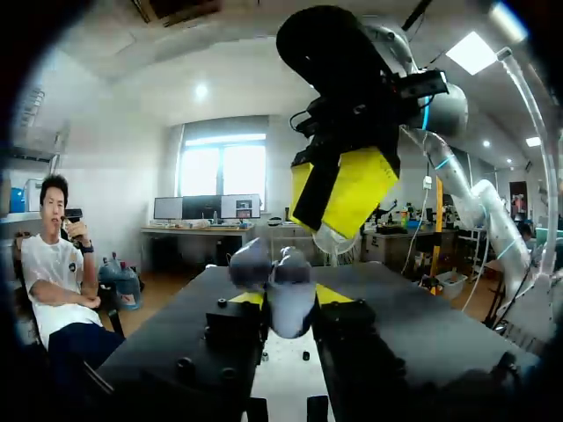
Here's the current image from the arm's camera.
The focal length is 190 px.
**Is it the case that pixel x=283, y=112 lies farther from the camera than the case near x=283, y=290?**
Yes

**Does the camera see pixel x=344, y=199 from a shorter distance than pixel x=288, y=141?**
Yes

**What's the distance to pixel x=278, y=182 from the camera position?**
2.81 m

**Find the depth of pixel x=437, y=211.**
0.80 m

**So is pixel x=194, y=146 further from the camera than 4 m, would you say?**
No

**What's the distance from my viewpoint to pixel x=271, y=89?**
2.04 m

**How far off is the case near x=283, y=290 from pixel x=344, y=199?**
0.05 m

